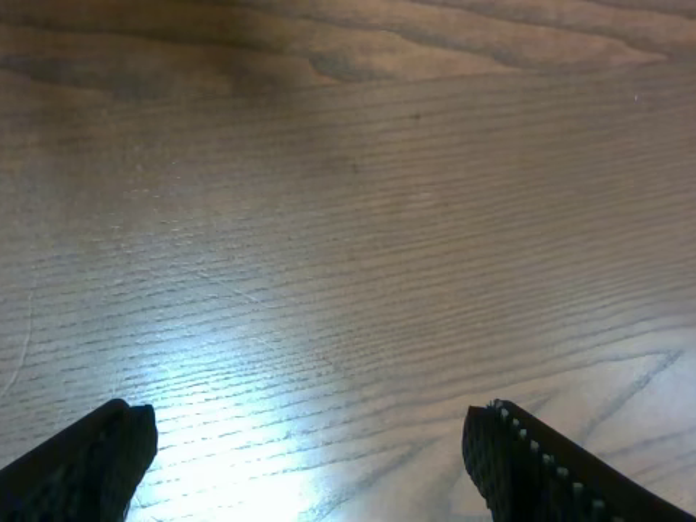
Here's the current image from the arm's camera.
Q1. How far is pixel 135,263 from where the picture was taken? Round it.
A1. Around 7 in.

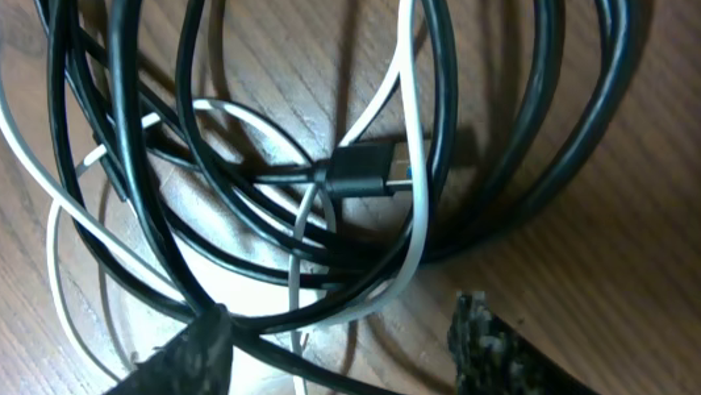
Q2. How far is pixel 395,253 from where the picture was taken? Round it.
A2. Around 4 in.

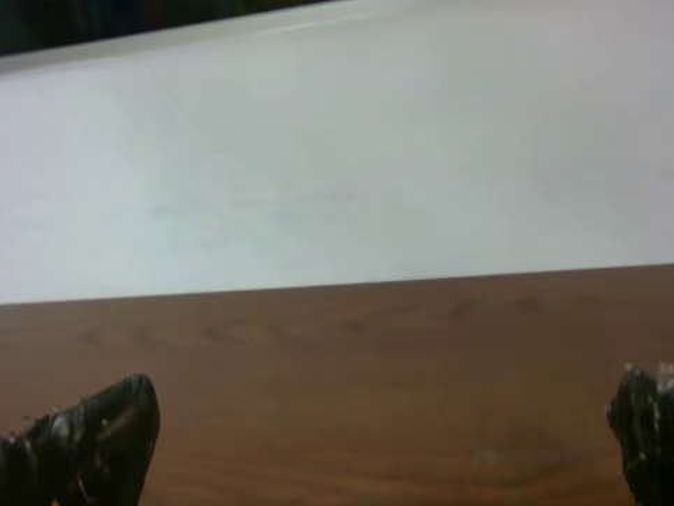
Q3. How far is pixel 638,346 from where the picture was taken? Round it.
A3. Around 17 in.

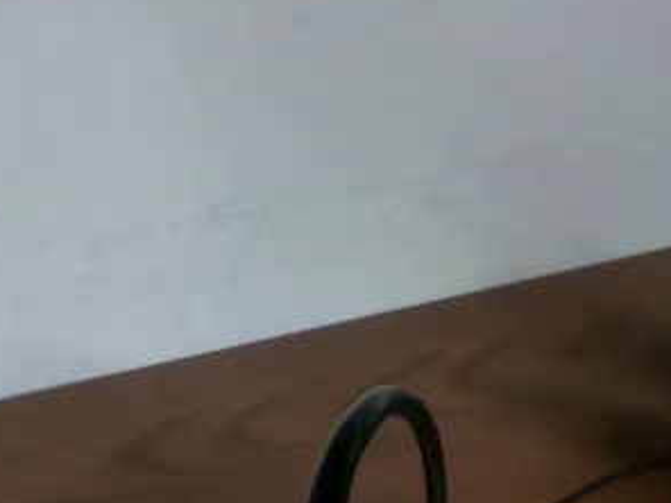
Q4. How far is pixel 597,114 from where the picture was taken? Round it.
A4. Around 26 in.

